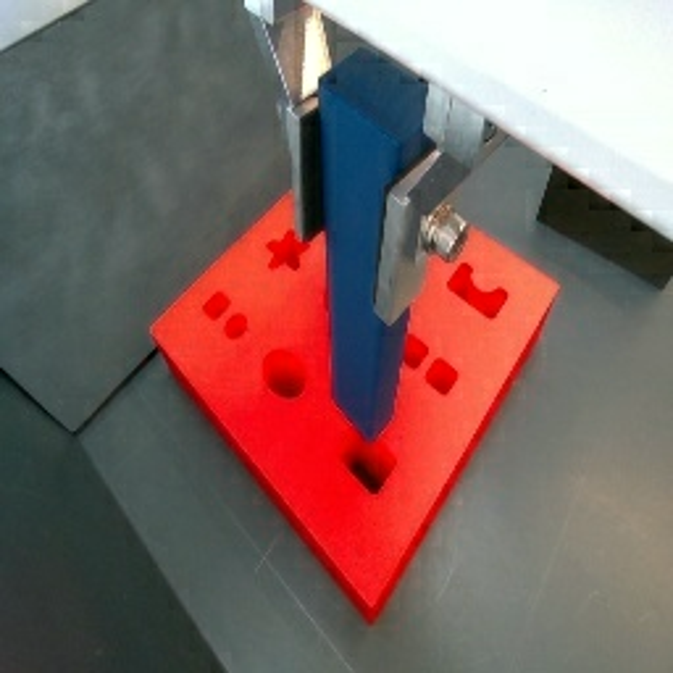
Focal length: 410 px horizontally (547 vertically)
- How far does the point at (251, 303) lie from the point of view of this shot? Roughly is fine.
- ~33 cm.
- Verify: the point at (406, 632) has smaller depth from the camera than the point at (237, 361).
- Yep.
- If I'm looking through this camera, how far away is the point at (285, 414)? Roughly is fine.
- ~28 cm.
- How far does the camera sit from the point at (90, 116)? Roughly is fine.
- ~35 cm.
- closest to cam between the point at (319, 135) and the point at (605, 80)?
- The point at (605, 80).
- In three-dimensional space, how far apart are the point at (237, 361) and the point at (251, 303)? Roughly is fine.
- ~4 cm.
